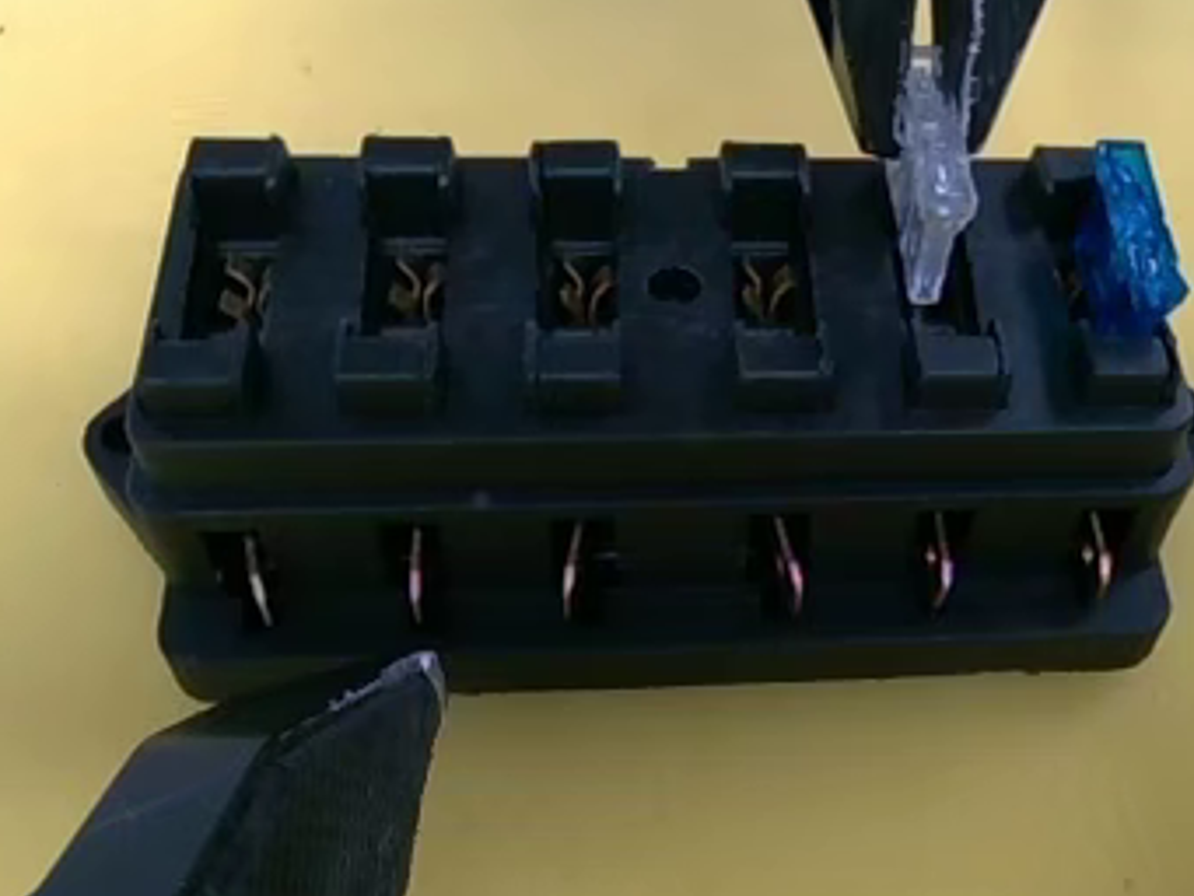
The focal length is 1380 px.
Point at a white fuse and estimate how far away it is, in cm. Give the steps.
Location: (929, 197)
Edge pixels: (911, 51), (946, 276)
Apparent span = √((946 - 911)² + (276 - 51)²) = 228 px
True span ≈ 1.9 cm
Distance = focal length · true span / apparent span = 1380 · 1.9 / 228 = 11.5 cm
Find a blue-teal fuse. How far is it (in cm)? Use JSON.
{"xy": [1132, 239], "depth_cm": 12.0}
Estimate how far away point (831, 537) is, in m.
0.125
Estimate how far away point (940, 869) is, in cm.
12.8
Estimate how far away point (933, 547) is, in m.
0.127
